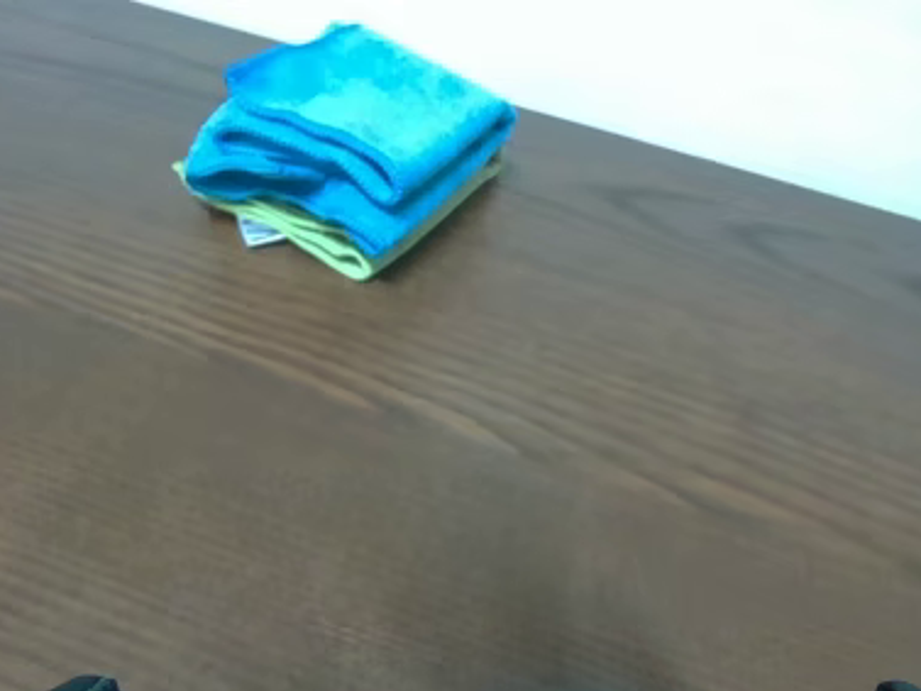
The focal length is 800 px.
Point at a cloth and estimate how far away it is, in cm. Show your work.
Pixel: (353, 133)
Edges: (228, 86), (454, 192)
Apparent span = sqrt((454 - 228)^2 + (192 - 86)^2) = 250 px
Actual span: about 11.6 cm
Depth = focal length * actual span / apparent span = 800 * 11.6 / 250 = 37.1 cm
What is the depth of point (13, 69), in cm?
48.3
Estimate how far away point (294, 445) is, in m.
0.306
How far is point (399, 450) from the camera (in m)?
0.313
